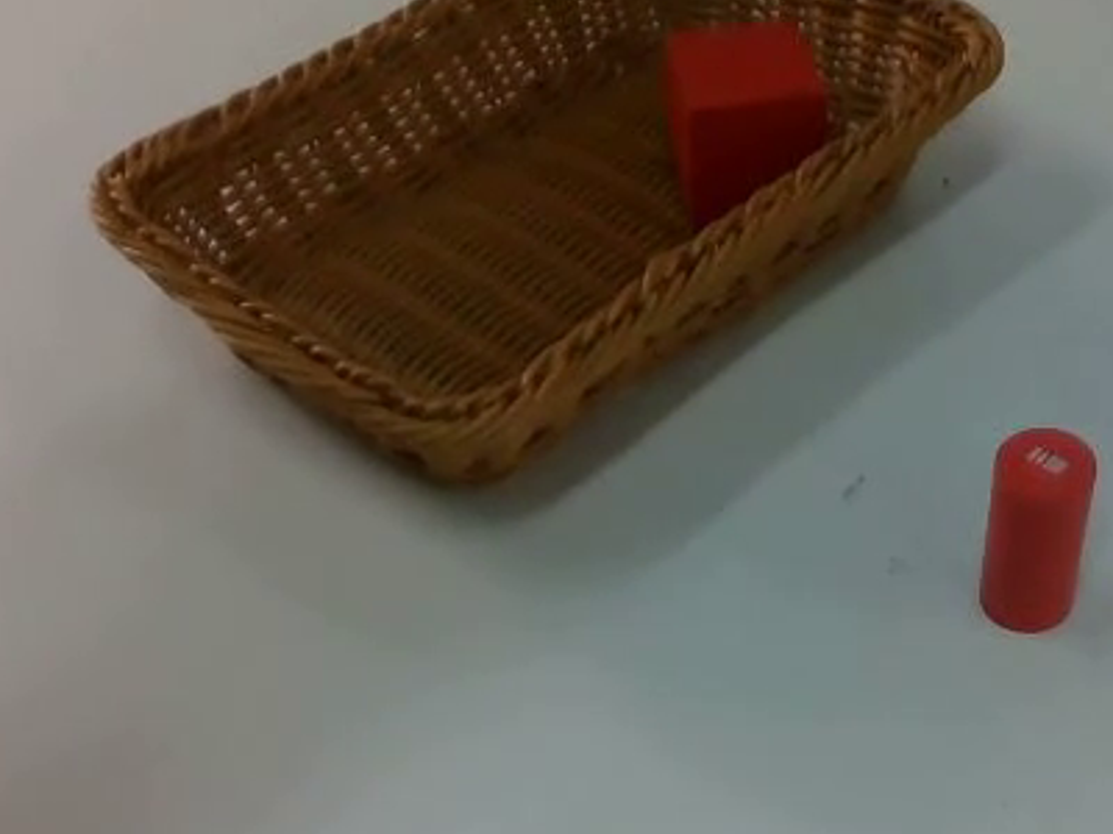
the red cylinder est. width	27 mm
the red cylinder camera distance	471 mm
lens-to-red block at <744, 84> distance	593 mm
